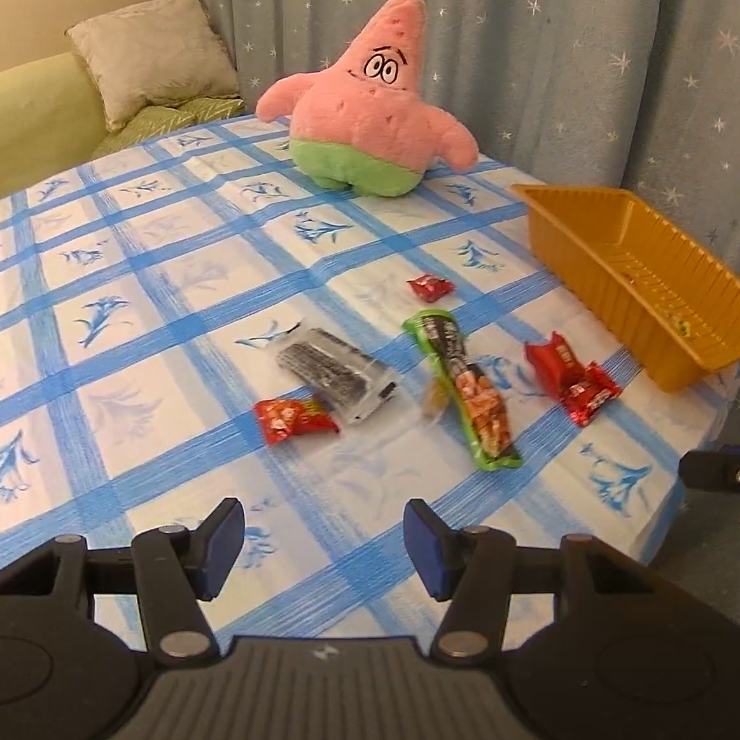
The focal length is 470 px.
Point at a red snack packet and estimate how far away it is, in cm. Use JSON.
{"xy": [282, 418], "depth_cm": 28.4}
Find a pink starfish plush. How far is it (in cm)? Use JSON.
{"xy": [363, 128], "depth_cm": 42.5}
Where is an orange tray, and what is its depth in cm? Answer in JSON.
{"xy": [681, 312], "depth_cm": 40.1}
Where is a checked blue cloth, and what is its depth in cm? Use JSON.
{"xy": [74, 367], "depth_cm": 33.2}
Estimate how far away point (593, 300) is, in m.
0.376
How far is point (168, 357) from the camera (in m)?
0.340
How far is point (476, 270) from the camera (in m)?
0.419
